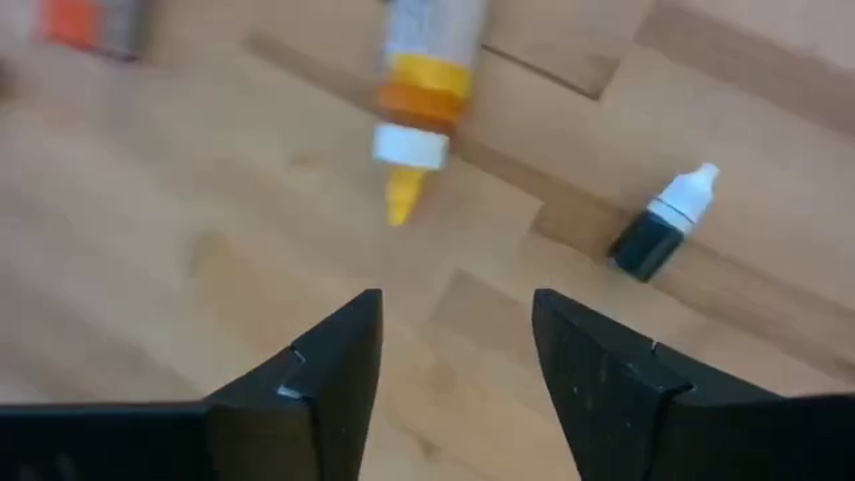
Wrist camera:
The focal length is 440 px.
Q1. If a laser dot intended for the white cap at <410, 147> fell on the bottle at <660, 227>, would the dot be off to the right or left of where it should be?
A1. right

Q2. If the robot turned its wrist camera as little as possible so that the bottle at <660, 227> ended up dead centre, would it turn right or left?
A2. right

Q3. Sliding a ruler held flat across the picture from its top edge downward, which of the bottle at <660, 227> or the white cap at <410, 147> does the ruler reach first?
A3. the white cap

